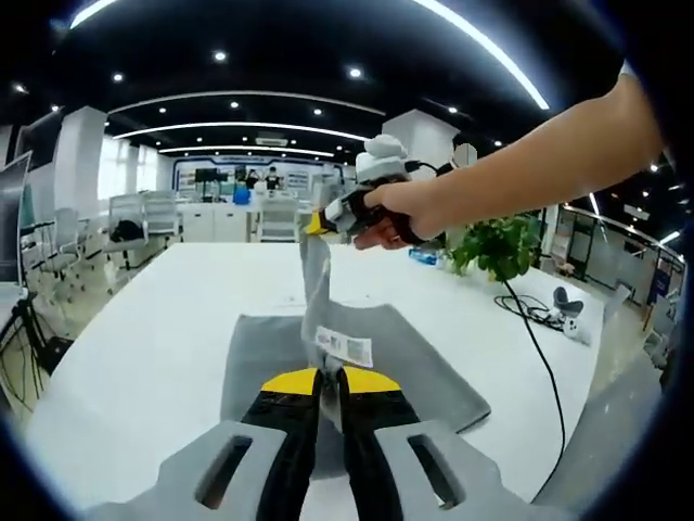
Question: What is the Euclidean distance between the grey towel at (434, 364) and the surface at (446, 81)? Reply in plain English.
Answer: The actual distance between the grey towel at (434, 364) and the surface at (446, 81) is close to 3.45 m.

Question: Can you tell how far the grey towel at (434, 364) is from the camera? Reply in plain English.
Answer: The grey towel at (434, 364) has a depth from the camera of 0.36 m.

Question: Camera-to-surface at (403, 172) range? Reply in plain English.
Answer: Relative to the camera, the surface at (403, 172) sits at a depth of 0.29 m.

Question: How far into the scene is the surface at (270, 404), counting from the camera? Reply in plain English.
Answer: Along the camera's viewing axis, the surface at (270, 404) is 0.07 m out.

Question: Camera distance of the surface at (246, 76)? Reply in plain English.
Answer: The distance from the camera to the surface at (246, 76) is 2.37 m.

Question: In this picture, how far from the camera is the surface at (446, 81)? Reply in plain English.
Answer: Seen from the camera, the surface at (446, 81) lies at a depth of 2.14 m.

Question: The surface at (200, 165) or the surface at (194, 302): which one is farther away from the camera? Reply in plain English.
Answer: Of the surface at (200, 165) and the surface at (194, 302), the more distant from the viewpoint is the surface at (200, 165).

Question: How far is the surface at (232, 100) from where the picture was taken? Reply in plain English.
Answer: From the lens, the surface at (232, 100) is about 3.21 m away.

